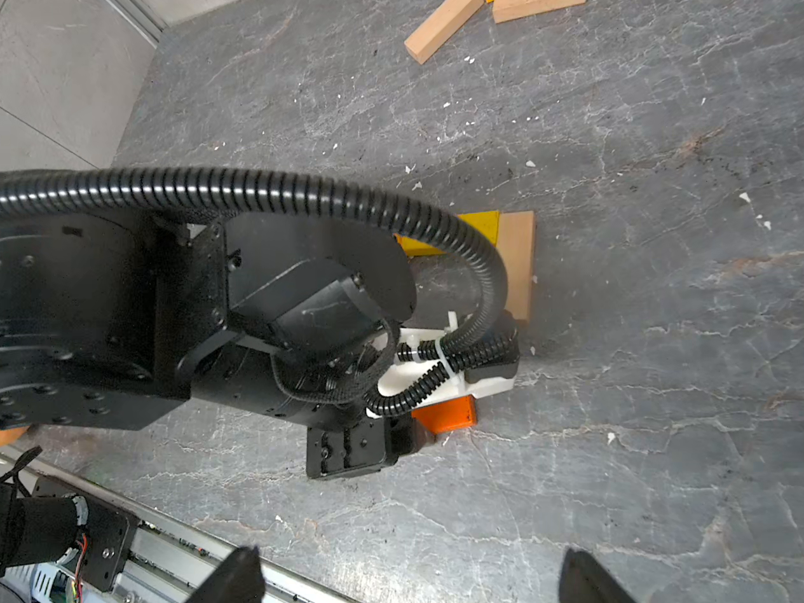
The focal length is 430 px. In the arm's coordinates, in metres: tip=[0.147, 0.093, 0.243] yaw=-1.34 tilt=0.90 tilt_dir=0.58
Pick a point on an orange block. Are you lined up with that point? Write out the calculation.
Orange block: at (461, 418)
Where the gripper would land, going straight down: (552, 521)
Error right in the image ≈ -0.059 m
Error up in the image ≈ 0.068 m
Image right, in the arm's axes = (cos(yaw), sin(yaw)) = (cos(-1.34), sin(-1.34)) = (0.229, -0.973)
Image up, in the arm's axes = (-sin(yaw), cos(yaw)) = (0.973, 0.229)
Move = error right × image right + error up × image up = -0.059 × (0.229, -0.973) + 0.068 × (0.973, 0.229) = (0.053, 0.073) m
New position = tip + move = (0.147, 0.093) + (0.053, 0.073) = (0.200, 0.166) m
Distance to move = √(0.053² + 0.073²) = 0.090 m
Lined up (within 0.02 m)? 0.090 ≥ 0.02, so no
